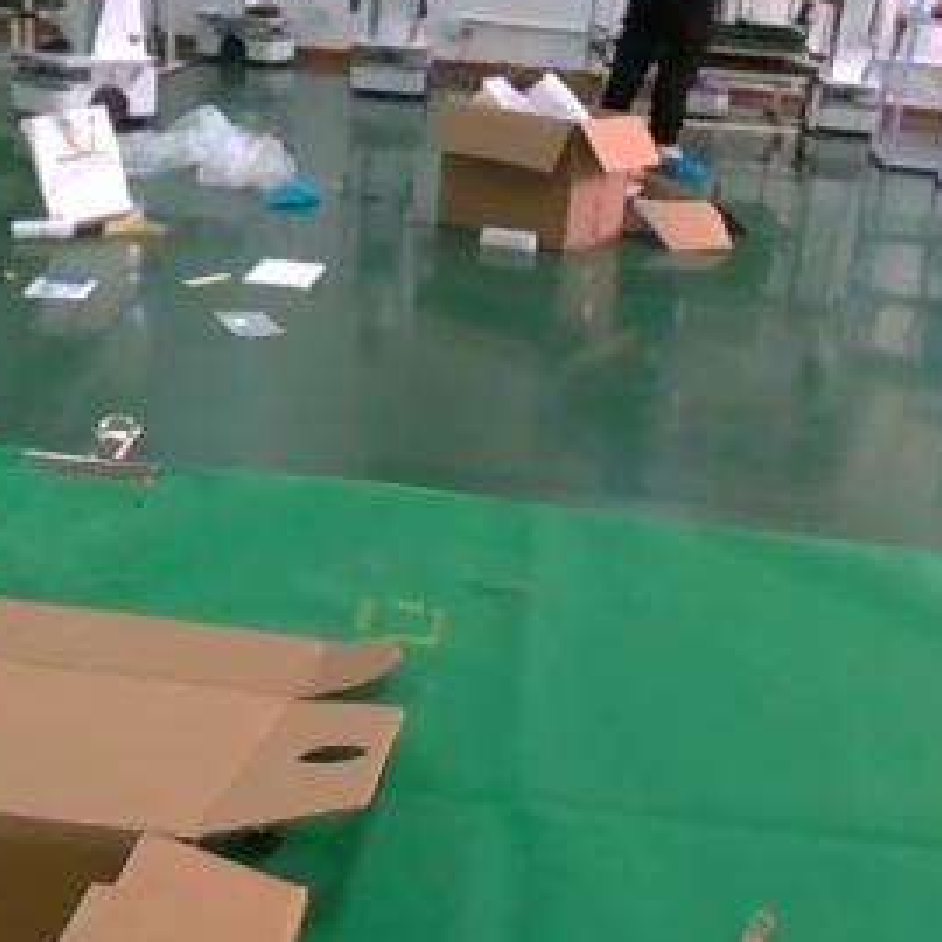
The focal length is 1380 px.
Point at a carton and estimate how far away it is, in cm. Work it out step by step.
Position in the image: (530, 173)
Opposite edges: (443, 166), (624, 186)
Size in the image = sqrt((624 - 443)**2 + (186 - 166)**2) = 182 px
True size ~ 57.3 cm
Distance = focal length * true size / size in the image = 1380 * 57.3 / 182 = 434.5 cm
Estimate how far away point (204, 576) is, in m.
0.65
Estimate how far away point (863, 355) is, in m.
3.75
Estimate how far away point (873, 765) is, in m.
0.55
